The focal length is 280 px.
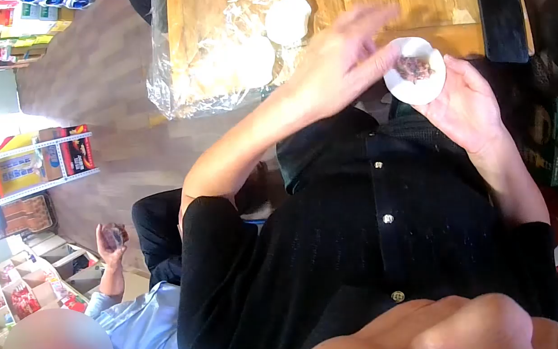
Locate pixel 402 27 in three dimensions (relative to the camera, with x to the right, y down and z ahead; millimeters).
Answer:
(177, -209, 331)

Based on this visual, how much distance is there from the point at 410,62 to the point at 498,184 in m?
0.199

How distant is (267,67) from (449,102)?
0.284m

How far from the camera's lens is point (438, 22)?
1.008ft

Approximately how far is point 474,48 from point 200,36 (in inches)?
18.56

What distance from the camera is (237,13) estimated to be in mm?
418

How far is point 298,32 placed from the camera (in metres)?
0.384

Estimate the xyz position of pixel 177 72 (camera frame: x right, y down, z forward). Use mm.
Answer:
(-208, -199, 505)

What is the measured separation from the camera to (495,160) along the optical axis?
0.262m

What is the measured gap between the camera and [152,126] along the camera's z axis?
1.551 m

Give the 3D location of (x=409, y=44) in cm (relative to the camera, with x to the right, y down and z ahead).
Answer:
(15.1, -14.8, 26.9)

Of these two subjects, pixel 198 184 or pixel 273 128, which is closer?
pixel 273 128

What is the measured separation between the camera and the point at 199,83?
48.8 cm

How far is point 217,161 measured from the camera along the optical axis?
33.6 centimetres

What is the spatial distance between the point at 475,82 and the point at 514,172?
0.138 meters

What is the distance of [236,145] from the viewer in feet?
1.028

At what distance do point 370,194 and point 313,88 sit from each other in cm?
13.6

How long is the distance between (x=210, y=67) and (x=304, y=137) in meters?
0.224

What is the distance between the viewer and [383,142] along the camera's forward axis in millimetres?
380
